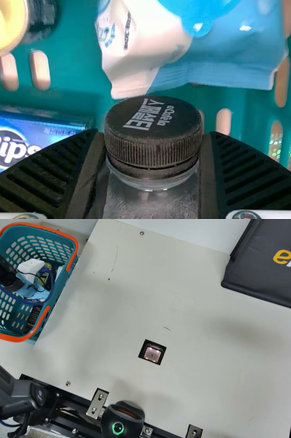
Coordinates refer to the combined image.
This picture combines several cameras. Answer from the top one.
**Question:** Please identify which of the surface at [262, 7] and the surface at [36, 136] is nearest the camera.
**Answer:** the surface at [262, 7]

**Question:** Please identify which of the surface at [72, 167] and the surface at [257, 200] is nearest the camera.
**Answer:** the surface at [257, 200]

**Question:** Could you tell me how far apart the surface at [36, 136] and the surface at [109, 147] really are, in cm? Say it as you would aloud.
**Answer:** six centimetres

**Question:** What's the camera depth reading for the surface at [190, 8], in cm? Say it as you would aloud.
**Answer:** eleven centimetres

